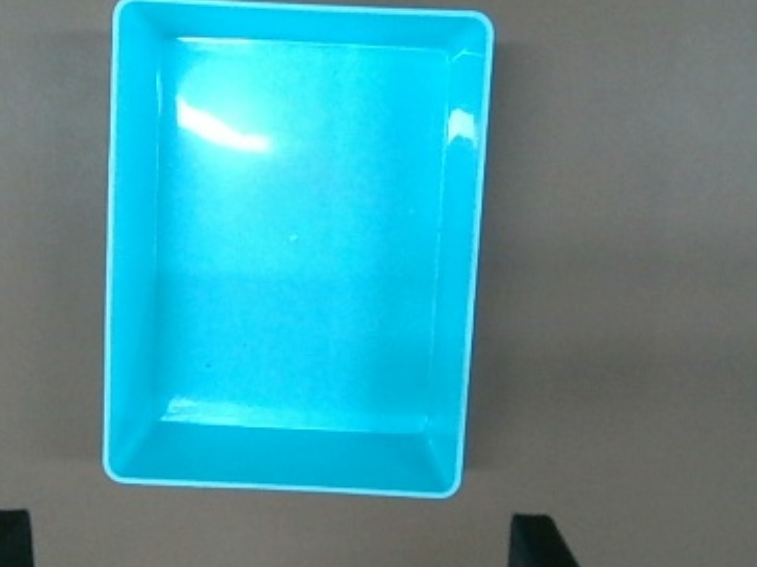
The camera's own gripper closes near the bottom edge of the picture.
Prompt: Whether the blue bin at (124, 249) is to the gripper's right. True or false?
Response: false

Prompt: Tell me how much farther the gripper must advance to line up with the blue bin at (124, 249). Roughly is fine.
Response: 39 cm

